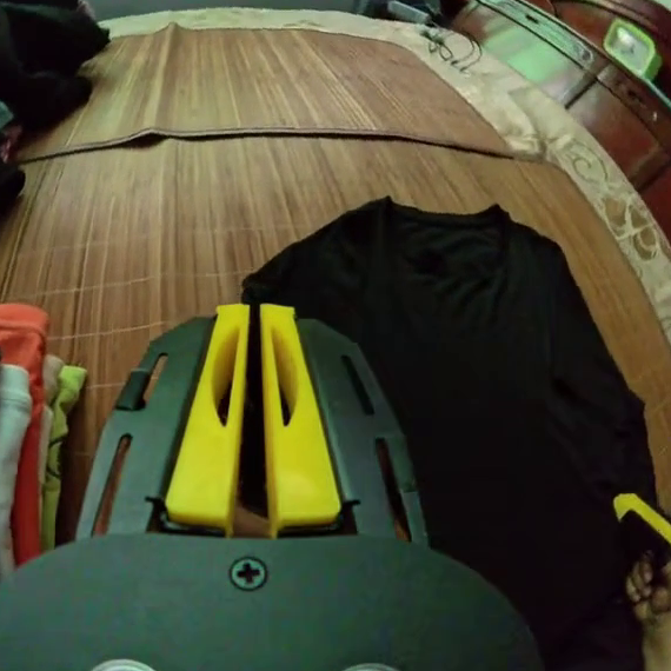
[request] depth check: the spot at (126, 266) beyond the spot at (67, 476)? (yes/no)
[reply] Yes.
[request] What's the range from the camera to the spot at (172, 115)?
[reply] 0.425 metres.
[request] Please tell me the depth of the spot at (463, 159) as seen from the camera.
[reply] 0.574 metres.
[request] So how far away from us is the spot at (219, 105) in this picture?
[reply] 0.468 metres.
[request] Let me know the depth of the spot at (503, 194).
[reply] 0.562 metres.
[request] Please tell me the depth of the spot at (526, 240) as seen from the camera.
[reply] 0.507 metres.
